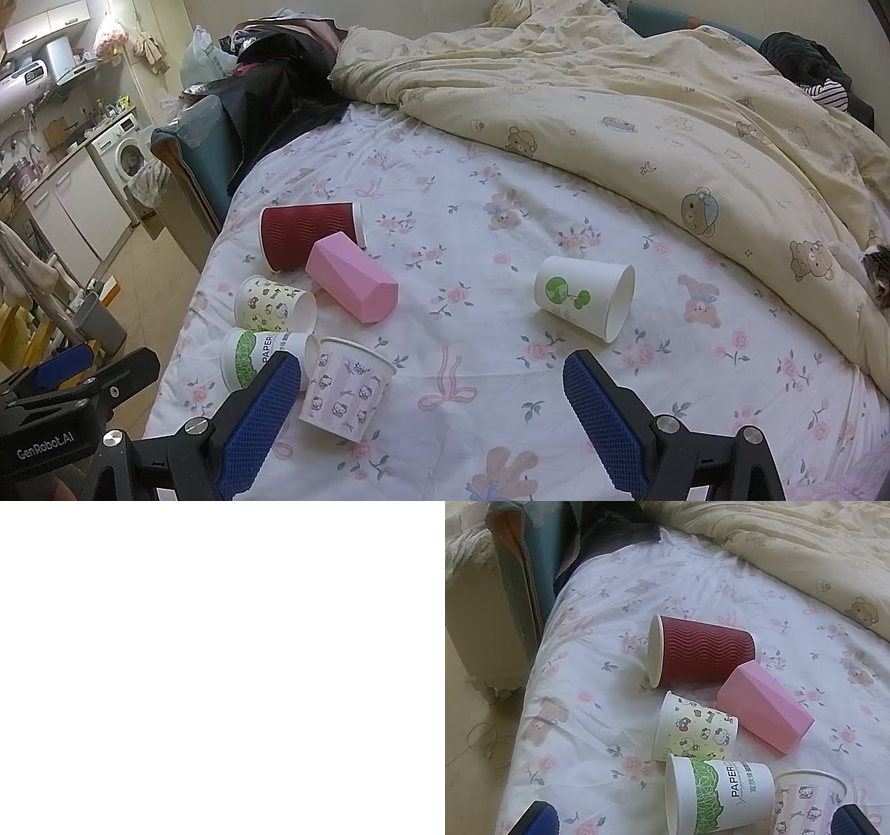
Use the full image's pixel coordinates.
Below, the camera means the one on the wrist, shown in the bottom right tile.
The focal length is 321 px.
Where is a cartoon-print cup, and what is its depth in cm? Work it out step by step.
Position in the image: (695, 734)
Endpoints: (657, 725), (734, 740)
Size in pixels = sqrt((734 - 657)^2 + (740 - 725)^2) = 78 px
Real size ≈ 6.9 cm
Distance from the camera = focal length * real size / size in pixels = 321 * 6.9 / 78 = 28.4 cm
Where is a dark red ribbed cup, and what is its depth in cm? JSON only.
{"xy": [700, 652], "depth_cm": 34.7}
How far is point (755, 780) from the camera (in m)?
0.247
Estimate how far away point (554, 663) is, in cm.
37.4
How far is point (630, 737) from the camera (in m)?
0.332
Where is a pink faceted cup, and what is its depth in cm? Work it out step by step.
Position in the image: (765, 708)
Endpoints: (729, 678), (803, 734)
Size in pixels = sqrt((803 - 729)^2 + (734 - 678)^2) = 93 px
Real size ≈ 9.5 cm
Distance from the camera = focal length * real size / size in pixels = 321 * 9.5 / 93 = 32.8 cm
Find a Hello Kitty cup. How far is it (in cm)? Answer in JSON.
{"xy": [805, 820], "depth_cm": 22.6}
